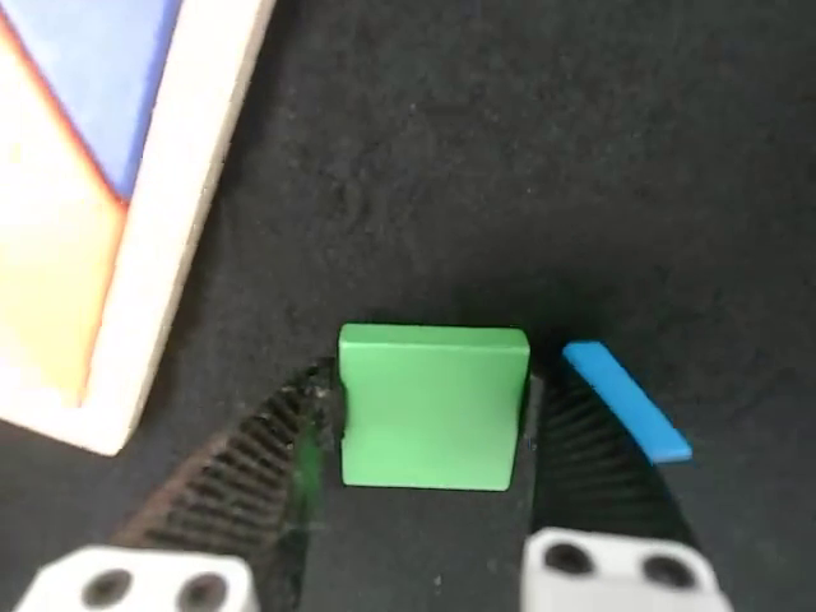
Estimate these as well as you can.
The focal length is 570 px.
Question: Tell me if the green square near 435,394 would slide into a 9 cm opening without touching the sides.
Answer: Yes.

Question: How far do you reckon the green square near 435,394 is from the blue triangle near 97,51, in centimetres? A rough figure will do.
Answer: 9

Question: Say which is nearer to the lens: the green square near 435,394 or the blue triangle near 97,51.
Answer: blue triangle

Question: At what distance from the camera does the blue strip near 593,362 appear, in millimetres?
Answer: 118

